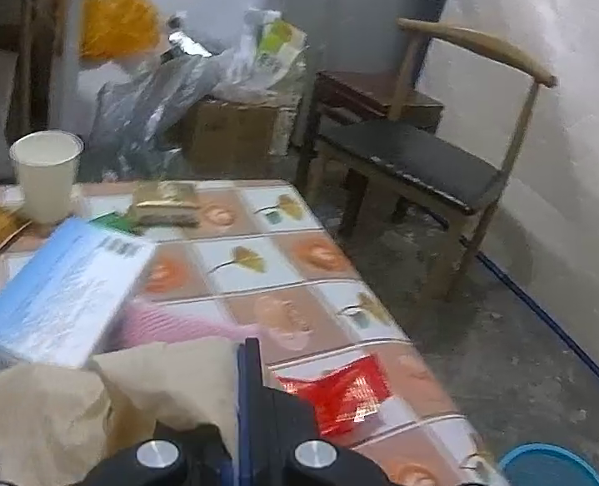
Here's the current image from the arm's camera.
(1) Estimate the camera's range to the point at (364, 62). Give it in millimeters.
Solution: About 1963 mm
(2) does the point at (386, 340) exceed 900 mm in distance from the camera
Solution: No
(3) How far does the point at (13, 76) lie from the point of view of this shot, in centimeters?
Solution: About 131.8 cm
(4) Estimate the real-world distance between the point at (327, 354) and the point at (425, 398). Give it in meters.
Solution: About 0.097 m
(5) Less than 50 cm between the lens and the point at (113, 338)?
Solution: Yes
